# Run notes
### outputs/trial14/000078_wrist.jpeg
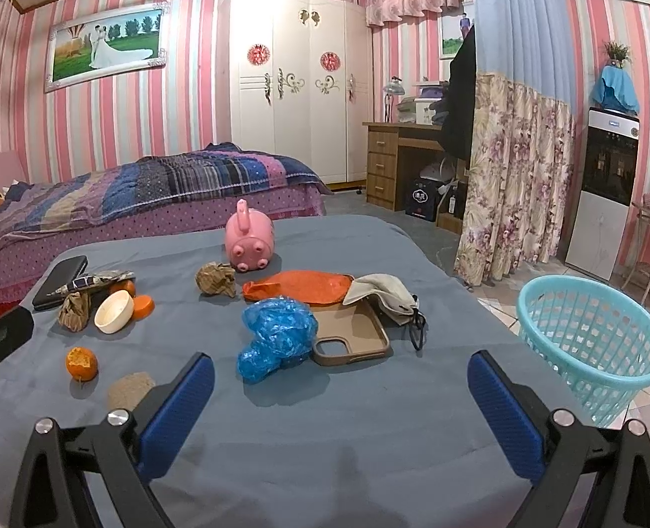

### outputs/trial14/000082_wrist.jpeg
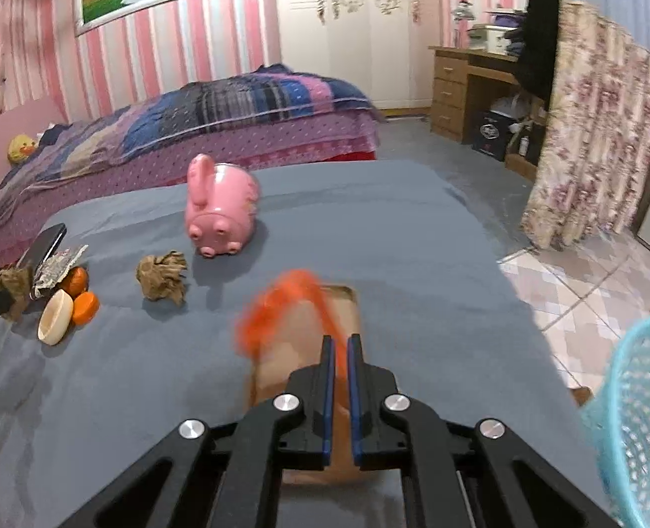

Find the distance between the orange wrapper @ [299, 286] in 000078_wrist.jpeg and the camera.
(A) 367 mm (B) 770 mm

A

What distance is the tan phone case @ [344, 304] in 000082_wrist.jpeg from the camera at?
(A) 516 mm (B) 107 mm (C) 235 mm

C

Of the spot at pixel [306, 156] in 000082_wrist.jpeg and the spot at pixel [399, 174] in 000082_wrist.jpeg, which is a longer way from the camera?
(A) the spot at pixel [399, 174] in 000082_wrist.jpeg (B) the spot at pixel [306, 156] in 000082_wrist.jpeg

B

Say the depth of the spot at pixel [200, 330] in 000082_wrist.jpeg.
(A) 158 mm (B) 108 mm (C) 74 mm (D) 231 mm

D

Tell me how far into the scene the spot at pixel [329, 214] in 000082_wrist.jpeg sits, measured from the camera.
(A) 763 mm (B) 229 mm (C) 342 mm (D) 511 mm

C

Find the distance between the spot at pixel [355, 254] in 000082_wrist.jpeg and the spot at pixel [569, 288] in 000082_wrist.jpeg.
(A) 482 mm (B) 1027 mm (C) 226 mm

B

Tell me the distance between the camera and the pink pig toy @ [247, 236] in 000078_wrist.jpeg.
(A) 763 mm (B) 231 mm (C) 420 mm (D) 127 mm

C

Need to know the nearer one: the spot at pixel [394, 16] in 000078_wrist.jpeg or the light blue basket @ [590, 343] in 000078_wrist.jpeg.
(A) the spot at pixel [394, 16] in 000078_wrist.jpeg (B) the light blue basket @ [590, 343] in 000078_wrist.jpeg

B

